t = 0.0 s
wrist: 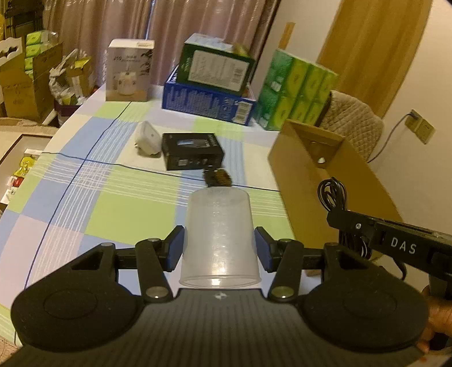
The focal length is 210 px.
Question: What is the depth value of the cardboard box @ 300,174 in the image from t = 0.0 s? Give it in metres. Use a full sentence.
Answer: The picture puts the cardboard box @ 300,174 in the image from t = 0.0 s at a depth of 0.406 m.

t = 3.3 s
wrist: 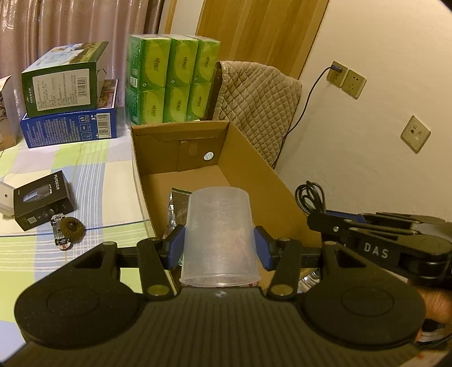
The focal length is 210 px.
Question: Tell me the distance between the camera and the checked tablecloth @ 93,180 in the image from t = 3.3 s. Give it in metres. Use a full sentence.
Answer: From where the picture was taken, the checked tablecloth @ 93,180 in the image from t = 3.3 s is about 0.398 m away.

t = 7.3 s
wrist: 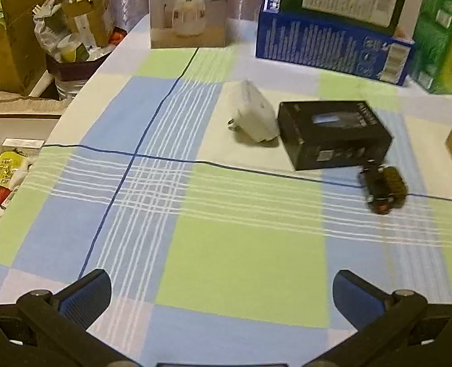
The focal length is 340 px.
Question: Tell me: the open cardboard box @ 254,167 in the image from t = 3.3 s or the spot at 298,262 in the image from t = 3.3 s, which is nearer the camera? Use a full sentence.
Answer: Checking the open cardboard box @ 254,167 in the image from t = 3.3 s against the spot at 298,262 in the image from t = 3.3 s, the one with less depth is the spot at 298,262 in the image from t = 3.3 s.

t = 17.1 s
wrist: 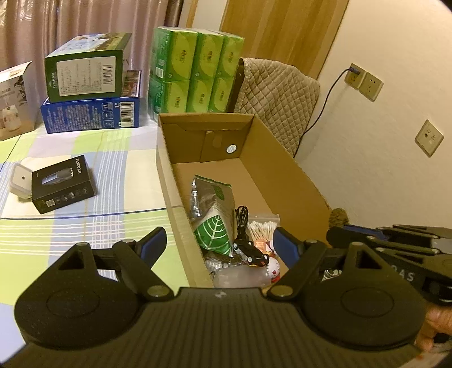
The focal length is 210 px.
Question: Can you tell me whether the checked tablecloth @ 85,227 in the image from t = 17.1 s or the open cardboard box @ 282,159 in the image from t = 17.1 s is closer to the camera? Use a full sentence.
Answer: Between the checked tablecloth @ 85,227 in the image from t = 17.1 s and the open cardboard box @ 282,159 in the image from t = 17.1 s, the one closer to the camera is the checked tablecloth.

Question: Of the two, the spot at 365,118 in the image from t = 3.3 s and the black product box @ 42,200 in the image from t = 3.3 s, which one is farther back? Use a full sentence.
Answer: As for the spot at 365,118 in the image from t = 3.3 s and the black product box @ 42,200 in the image from t = 3.3 s, the farther away is the spot at 365,118 in the image from t = 3.3 s.

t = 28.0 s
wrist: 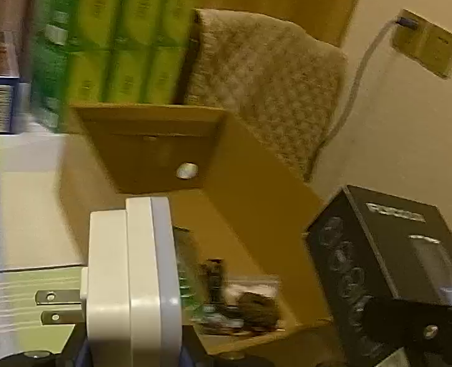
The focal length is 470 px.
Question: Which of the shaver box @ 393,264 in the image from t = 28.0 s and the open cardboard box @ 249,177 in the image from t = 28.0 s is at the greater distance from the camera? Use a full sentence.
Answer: Measured from the camera, the farther of the shaver box @ 393,264 in the image from t = 28.0 s and the open cardboard box @ 249,177 in the image from t = 28.0 s is the open cardboard box.

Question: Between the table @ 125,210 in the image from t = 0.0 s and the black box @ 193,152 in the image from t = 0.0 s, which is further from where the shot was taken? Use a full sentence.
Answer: Given the black box @ 193,152 in the image from t = 0.0 s and the table @ 125,210 in the image from t = 0.0 s, the farther one from the lens is the black box.

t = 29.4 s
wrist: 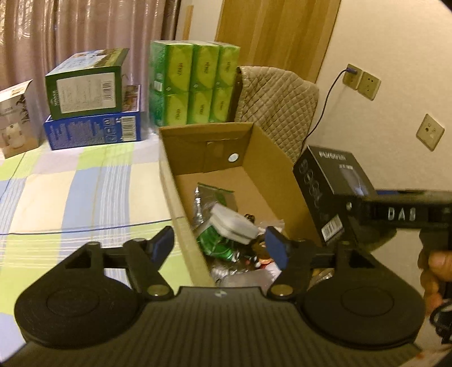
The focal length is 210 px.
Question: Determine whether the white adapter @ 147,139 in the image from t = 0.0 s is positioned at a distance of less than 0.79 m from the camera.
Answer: Yep

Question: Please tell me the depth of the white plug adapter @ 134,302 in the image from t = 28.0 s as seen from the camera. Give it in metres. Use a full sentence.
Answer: The white plug adapter @ 134,302 in the image from t = 28.0 s has a depth from the camera of 0.119 m.

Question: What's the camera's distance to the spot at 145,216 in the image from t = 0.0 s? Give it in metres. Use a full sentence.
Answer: The camera depth at the spot at 145,216 in the image from t = 0.0 s is 0.347 m.

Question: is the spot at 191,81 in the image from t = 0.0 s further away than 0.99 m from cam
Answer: Nope

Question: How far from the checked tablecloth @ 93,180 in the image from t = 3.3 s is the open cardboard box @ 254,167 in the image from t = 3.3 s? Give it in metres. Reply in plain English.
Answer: Straight-line distance, the open cardboard box @ 254,167 in the image from t = 3.3 s to the checked tablecloth @ 93,180 in the image from t = 3.3 s: 0.339 m.

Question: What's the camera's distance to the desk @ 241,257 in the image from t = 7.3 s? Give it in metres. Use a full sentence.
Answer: The desk @ 241,257 in the image from t = 7.3 s has a depth from the camera of 0.303 m.

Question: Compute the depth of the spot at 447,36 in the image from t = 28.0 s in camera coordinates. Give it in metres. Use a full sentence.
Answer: The z-distance from the camera to the spot at 447,36 in the image from t = 28.0 s is 0.832 m.

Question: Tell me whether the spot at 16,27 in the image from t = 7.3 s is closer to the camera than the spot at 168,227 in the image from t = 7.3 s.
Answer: Nope

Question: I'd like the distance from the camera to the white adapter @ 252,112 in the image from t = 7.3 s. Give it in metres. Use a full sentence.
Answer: The distance between the camera and the white adapter @ 252,112 in the image from t = 7.3 s comes out to 0.372 m.

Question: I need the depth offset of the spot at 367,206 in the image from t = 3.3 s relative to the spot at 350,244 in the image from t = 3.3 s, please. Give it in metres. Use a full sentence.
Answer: The spot at 367,206 in the image from t = 3.3 s is more remote from the camera than the spot at 350,244 in the image from t = 3.3 s by 0.499 m.

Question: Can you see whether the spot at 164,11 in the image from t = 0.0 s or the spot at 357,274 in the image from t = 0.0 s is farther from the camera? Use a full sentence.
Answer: Of the spot at 164,11 in the image from t = 0.0 s and the spot at 357,274 in the image from t = 0.0 s, the one farther from the camera is the spot at 164,11 in the image from t = 0.0 s.

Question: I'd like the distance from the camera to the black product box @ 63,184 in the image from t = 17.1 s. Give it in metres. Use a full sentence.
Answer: Measured from the camera, the black product box @ 63,184 in the image from t = 17.1 s is 0.302 m away.

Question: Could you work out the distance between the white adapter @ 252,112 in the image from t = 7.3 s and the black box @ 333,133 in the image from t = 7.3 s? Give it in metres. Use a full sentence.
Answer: The direct distance between the white adapter @ 252,112 in the image from t = 7.3 s and the black box @ 333,133 in the image from t = 7.3 s works out to 0.094 m.

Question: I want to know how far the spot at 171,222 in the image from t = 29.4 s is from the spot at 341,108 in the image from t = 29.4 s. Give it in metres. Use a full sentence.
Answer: Measured in 3D, the distance from the spot at 171,222 in the image from t = 29.4 s to the spot at 341,108 in the image from t = 29.4 s is 0.777 m.

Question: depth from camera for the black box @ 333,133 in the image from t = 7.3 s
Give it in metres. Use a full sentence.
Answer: Looking through the camera, the black box @ 333,133 in the image from t = 7.3 s is about 0.367 m away.

